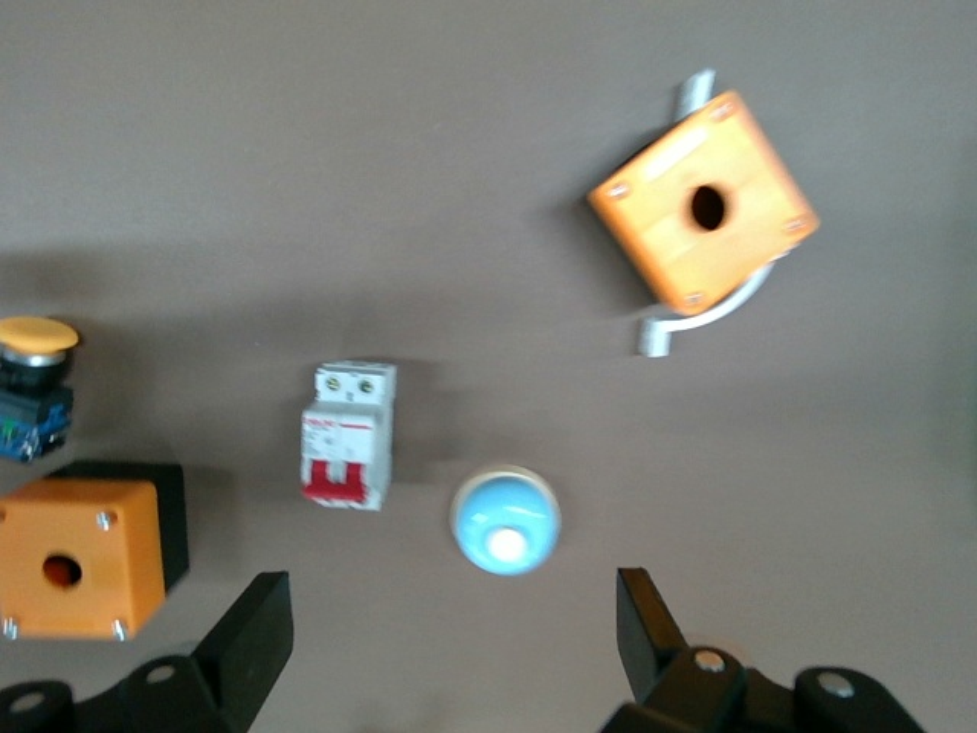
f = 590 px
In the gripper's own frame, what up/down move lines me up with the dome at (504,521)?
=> It's 4.5 centimeters down.
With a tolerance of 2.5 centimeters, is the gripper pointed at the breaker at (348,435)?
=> no
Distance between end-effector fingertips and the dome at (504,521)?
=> Distance is 17.0 centimeters.
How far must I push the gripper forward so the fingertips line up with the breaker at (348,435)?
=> Close to 13.2 centimeters.
